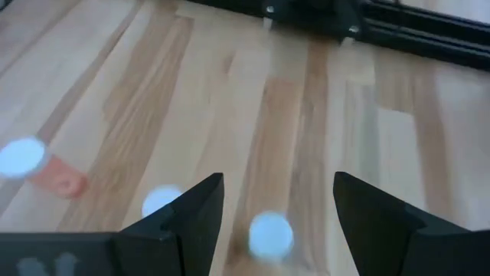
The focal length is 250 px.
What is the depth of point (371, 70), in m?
0.310
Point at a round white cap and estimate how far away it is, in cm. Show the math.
Location: (271, 240)
Endpoints: (249, 237), (292, 237)
Size in the image = 292 - 249 = 43 px
Real size ≈ 2.6 cm
Distance = focal length · real size / size in the image = 250 · 2.6 / 43 = 15.1 cm
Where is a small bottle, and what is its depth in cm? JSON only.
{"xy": [29, 163], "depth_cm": 15.1}
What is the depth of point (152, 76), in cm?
26.8
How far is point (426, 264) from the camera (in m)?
0.054
